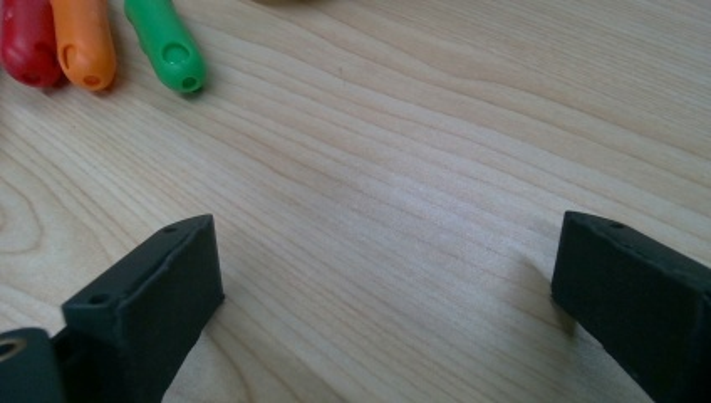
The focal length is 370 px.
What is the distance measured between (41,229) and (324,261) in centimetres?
8.5

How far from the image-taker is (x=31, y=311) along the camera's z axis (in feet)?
0.316

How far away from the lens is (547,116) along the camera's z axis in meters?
0.127

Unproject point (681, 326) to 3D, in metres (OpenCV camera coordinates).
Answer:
(0.050, 0.019, 0.055)

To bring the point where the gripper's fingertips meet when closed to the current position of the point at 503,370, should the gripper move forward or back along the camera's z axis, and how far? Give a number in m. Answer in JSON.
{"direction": "back", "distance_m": 0.022}

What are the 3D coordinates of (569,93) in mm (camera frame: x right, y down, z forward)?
(78, -40, 132)

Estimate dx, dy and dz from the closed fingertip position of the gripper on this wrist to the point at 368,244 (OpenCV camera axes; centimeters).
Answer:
(-0.5, 0.6, -0.7)

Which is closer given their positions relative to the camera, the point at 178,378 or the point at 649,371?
the point at 649,371

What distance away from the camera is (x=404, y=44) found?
0.144 m

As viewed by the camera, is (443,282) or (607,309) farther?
(443,282)

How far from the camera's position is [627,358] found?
2.59 inches

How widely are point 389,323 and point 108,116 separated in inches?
4.66

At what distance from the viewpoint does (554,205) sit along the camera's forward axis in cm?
11.1

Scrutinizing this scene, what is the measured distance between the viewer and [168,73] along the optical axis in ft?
0.391

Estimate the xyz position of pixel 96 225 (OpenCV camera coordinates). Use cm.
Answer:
(-7.7, 0.7, 10.8)

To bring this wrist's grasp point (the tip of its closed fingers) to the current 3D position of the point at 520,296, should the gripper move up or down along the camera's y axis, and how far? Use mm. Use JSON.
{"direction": "down", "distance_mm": 19}

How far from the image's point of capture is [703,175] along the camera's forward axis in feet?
0.382

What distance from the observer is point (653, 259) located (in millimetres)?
61

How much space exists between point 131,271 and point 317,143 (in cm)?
7.3

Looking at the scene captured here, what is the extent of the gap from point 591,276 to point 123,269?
88 millimetres

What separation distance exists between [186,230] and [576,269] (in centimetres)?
8.2

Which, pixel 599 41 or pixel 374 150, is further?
pixel 599 41

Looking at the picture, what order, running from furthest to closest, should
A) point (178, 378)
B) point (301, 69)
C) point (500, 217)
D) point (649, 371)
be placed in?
point (301, 69)
point (500, 217)
point (178, 378)
point (649, 371)

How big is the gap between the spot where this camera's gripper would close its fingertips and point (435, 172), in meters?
0.024

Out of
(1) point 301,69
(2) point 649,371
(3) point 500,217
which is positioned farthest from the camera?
(1) point 301,69

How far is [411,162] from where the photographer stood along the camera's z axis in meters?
0.118

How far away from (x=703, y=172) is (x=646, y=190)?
2.2 cm
